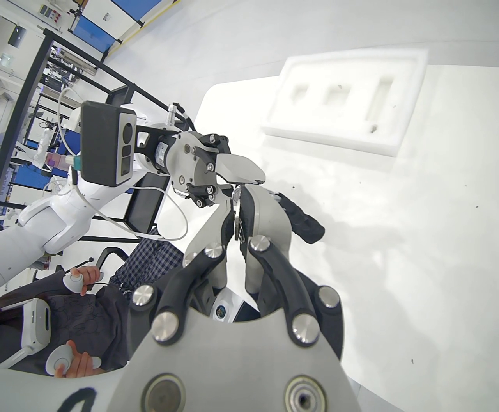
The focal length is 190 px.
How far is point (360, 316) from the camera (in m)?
0.31
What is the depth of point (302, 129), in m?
0.41
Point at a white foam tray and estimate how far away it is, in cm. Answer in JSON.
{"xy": [351, 99], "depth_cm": 37.0}
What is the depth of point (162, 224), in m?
0.69
